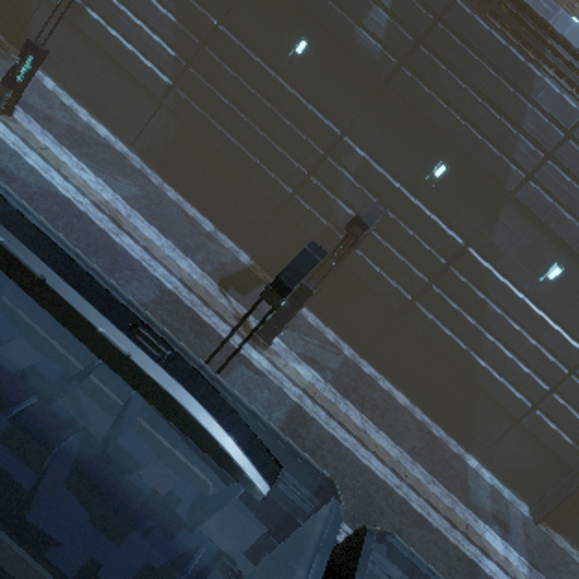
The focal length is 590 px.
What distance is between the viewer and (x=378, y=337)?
74.7 feet

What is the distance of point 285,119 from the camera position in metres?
21.4

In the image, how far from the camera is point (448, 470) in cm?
2033

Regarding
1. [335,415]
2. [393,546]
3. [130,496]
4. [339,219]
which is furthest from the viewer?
[339,219]

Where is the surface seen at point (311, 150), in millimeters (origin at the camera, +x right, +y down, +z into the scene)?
(907, -5105, 21377)

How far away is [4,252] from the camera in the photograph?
6.01 metres

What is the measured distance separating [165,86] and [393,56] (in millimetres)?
8542

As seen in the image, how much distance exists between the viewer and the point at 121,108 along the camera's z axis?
23424mm

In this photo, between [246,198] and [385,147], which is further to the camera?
[246,198]

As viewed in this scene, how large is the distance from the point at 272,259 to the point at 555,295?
10.6 metres

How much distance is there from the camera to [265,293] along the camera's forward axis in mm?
9961

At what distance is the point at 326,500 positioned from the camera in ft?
43.7

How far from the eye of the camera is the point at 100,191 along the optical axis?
19688mm

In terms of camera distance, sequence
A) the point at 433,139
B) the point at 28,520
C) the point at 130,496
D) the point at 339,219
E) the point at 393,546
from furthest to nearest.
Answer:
the point at 339,219 → the point at 433,139 → the point at 393,546 → the point at 130,496 → the point at 28,520

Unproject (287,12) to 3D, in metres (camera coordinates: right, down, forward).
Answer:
(0.01, -9.91, 20.64)

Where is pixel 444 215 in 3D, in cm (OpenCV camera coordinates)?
(569, -271, 2069)

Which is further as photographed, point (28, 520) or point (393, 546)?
point (393, 546)

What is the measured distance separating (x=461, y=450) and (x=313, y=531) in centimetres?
1711

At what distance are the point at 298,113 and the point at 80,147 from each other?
24.6ft

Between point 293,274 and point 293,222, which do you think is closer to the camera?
point 293,274

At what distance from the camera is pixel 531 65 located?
18.5 meters

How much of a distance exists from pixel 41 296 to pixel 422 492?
49.2ft

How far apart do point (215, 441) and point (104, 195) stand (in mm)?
15371
